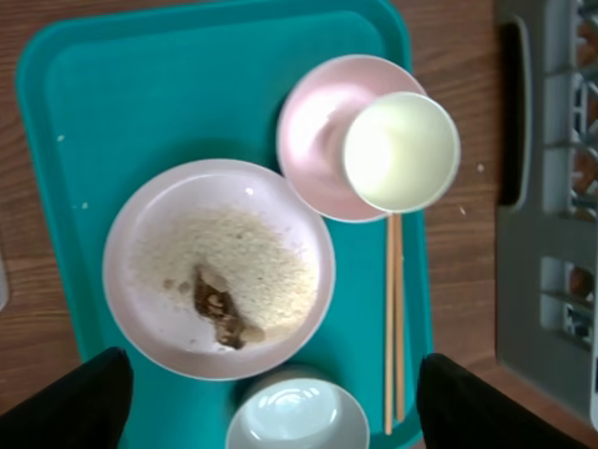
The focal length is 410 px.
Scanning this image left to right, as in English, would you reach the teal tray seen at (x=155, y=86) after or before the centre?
Before.
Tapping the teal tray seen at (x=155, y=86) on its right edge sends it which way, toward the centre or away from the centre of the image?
Away from the centre.
